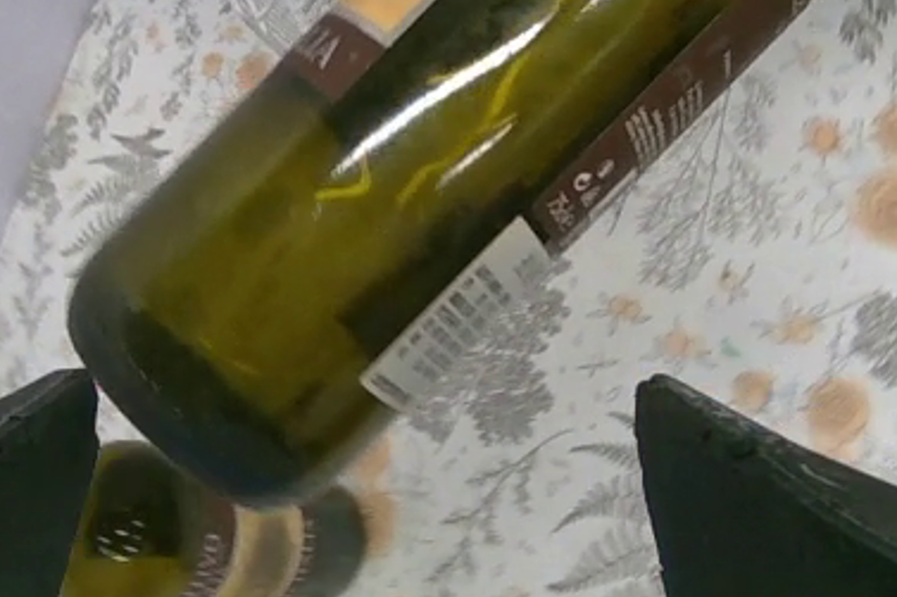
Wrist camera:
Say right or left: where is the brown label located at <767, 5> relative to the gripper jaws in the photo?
right
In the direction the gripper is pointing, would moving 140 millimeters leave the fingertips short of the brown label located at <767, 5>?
no
